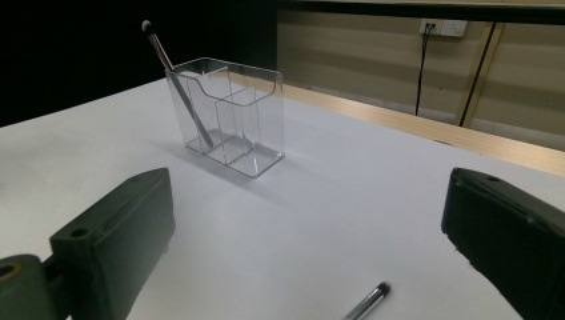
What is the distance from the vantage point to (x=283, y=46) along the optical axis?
171.9cm

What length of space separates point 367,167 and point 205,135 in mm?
186

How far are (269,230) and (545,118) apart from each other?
4.678 feet

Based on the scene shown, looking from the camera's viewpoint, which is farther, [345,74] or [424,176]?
[345,74]

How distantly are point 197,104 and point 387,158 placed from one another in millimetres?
221

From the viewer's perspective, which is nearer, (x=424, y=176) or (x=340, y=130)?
(x=424, y=176)

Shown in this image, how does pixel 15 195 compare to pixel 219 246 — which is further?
pixel 15 195

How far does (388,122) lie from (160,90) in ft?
1.387

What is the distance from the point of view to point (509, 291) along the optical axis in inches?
2.68

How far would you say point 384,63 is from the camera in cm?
142.0

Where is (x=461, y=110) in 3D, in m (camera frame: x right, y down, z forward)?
(0.828, -0.228, 1.325)

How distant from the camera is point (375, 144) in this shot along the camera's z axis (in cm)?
36.1

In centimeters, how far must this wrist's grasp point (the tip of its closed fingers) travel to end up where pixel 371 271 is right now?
14.0

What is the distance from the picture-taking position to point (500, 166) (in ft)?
1.027

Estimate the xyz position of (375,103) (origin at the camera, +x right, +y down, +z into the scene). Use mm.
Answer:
(498, -301, 1546)

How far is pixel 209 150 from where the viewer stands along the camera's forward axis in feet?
1.118

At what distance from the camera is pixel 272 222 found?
0.855 feet

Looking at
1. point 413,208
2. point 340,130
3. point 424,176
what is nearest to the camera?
point 413,208

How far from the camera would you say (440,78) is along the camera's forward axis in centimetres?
131.0

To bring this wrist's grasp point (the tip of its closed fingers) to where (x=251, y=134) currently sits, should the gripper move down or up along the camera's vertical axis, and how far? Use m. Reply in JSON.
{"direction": "up", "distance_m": 0.032}

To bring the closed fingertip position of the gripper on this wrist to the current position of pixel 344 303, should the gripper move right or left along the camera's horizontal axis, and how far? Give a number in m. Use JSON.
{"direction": "right", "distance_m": 0.033}

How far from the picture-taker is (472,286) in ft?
0.659

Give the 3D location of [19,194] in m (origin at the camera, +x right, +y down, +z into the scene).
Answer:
(-0.282, 0.037, 0.309)

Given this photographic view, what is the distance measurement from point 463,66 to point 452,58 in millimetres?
56

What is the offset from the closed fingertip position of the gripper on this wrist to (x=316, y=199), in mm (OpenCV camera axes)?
(25, 32, 170)

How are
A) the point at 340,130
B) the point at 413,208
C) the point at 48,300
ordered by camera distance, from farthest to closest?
the point at 340,130, the point at 413,208, the point at 48,300

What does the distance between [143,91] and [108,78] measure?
404 millimetres
